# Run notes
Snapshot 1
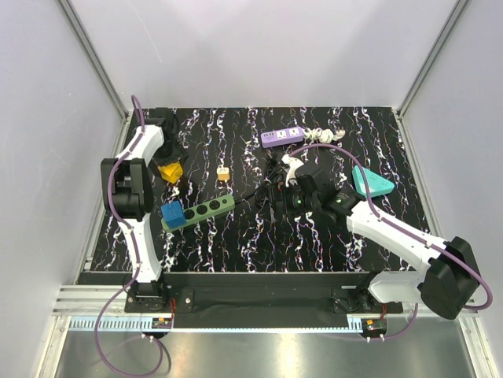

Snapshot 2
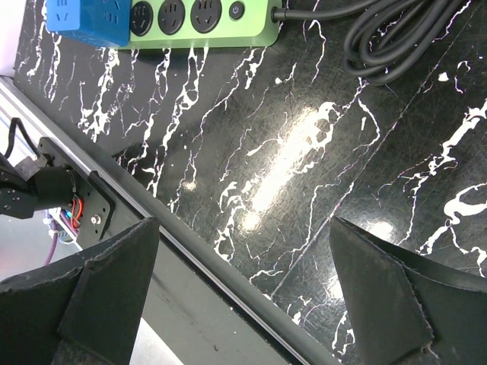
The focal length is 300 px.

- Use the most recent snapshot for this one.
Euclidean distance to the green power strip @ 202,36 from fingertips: 22.4 cm
